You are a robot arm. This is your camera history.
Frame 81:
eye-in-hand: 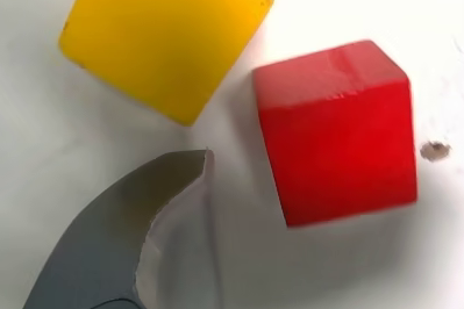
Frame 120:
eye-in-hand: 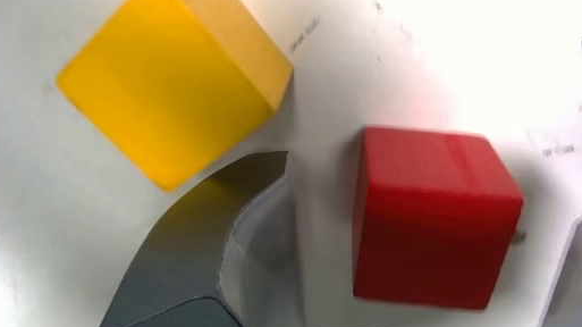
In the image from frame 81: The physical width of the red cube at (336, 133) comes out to 3.9 cm.
